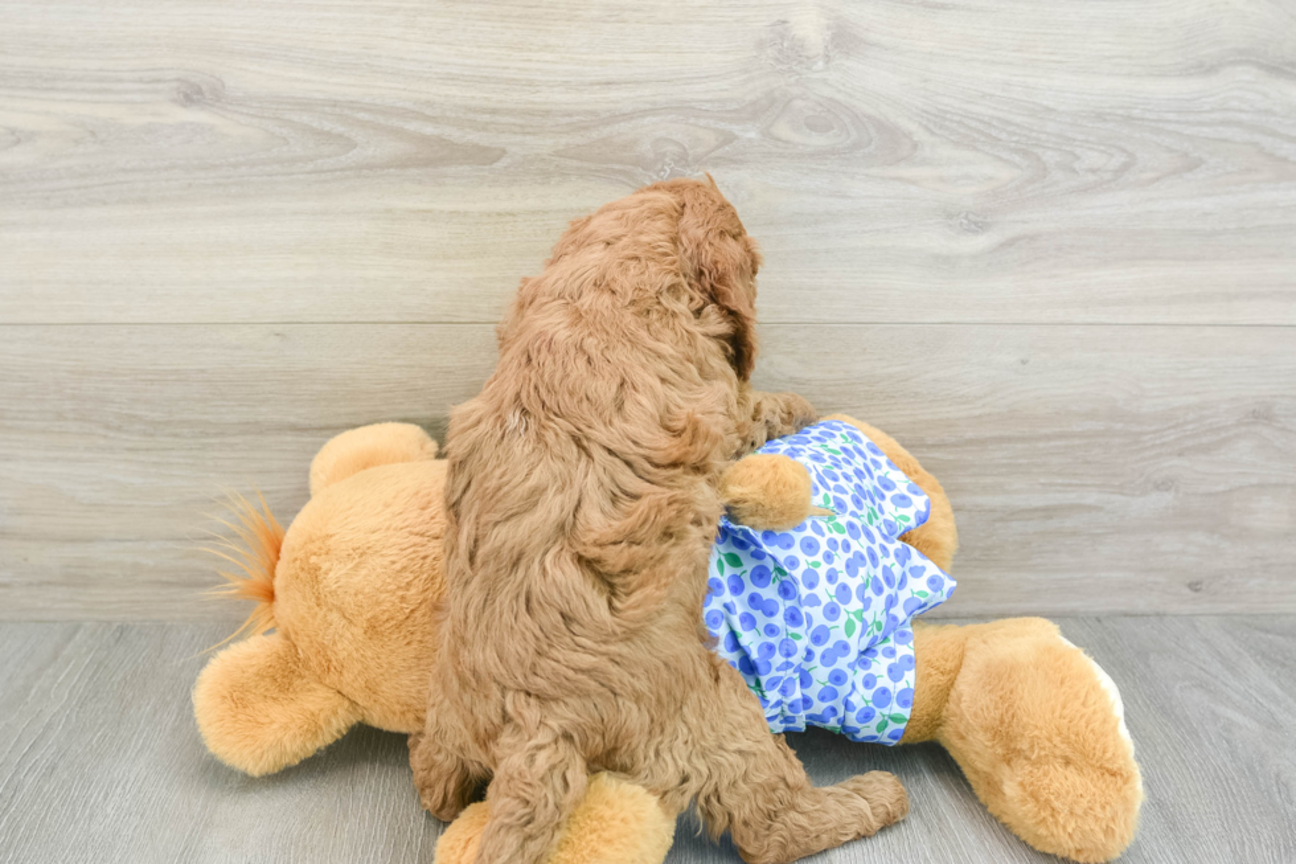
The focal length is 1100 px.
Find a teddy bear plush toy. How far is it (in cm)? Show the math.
Position in the image: (392, 642)
Edge pixels: (233, 589), (1119, 721)
Apparent size = sqrt((1119 - 233)^2 + (721 - 589)^2) = 896 px
Physical size ≈ 46.9 cm
Depth = focal length * physical size / apparent size = 1100 * 46.9 / 896 = 57.6 cm
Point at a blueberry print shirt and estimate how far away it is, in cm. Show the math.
Position in the image: (829, 593)
Edge pixels: (816, 725), (845, 424)
Apparent size = sqrt((845 - 816)^2 + (725 - 424)^2) = 302 px
Physical size ≈ 15.2 cm
Depth = focal length * physical size / apparent size = 1100 * 15.2 / 302 = 55.4 cm
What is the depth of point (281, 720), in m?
0.580
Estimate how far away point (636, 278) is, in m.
0.521
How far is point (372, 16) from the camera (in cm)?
63.0
